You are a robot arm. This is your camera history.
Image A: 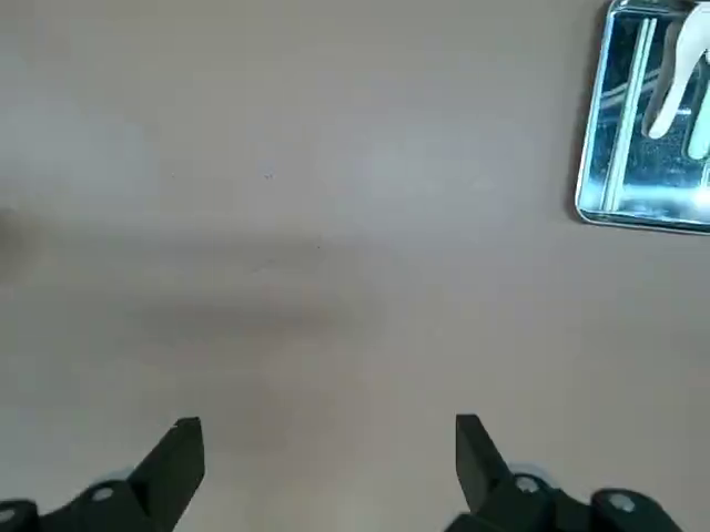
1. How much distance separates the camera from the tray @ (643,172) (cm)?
Looks like 52.7cm.
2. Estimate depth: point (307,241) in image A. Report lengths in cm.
I'd say 54.7cm.
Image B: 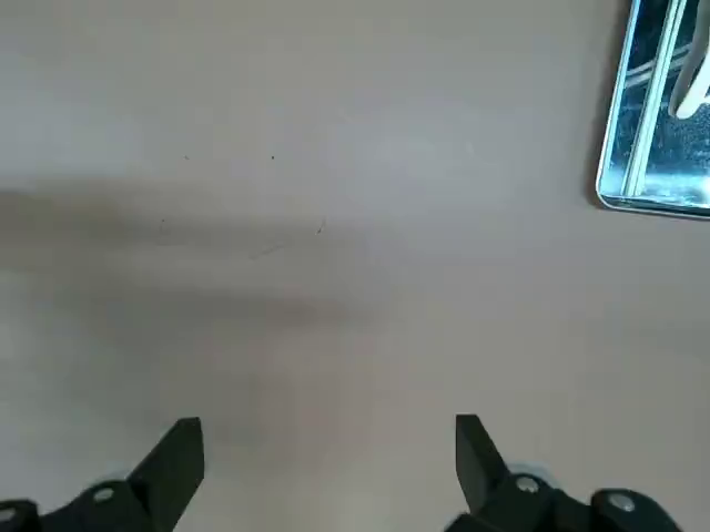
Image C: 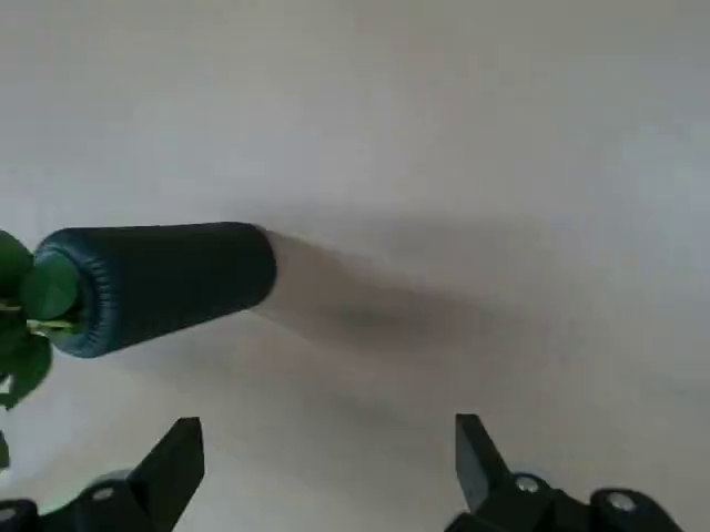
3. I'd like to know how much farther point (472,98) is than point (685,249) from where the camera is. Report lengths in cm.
That's about 5.3cm.
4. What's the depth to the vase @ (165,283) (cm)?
I'd say 33.7cm.
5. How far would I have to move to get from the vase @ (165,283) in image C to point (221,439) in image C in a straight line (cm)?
Best guess: 27.6cm.
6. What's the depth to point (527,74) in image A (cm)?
Roughly 51.7cm from the viewpoint.
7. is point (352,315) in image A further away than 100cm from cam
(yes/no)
No
